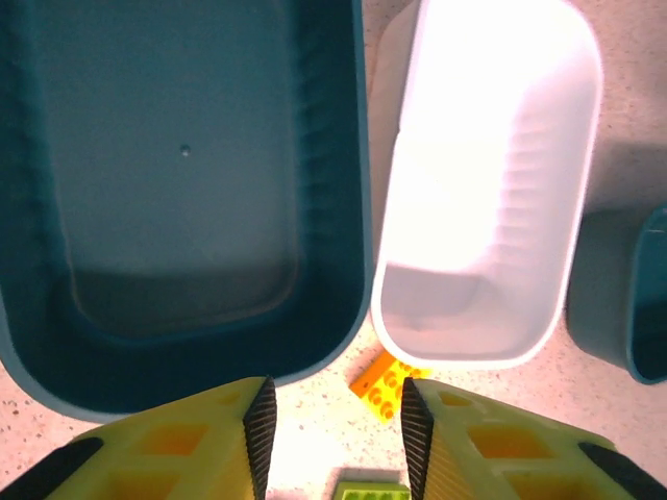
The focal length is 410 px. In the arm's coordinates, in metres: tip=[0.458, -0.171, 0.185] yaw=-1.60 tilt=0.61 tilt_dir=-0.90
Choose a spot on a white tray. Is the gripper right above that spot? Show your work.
White tray: pixel (490, 208)
Spot straight below the gripper: (208, 283)
Offset right in the image ≈ 0.225 m
Offset up in the image ≈ 0.046 m
Image right, in the arm's axes = (cos(yaw), sin(yaw)) = (cos(-1.60), sin(-1.60)) = (-0.029, -1.000)
Image up, in the arm's axes = (-sin(yaw), cos(yaw)) = (1.000, -0.029)
Move = offset right × image right + offset up × image up = 0.225 × (-0.029, -1.000) + 0.046 × (1.000, -0.029) = (0.039, -0.226) m
Target = tip + move = (0.458, -0.171) + (0.039, -0.226) = (0.497, -0.397) m
Length of the move = √(0.039² + (-0.226)²) = 0.229 m
Lined up (within 0.02 m)? 0.229 ≥ 0.02, so no
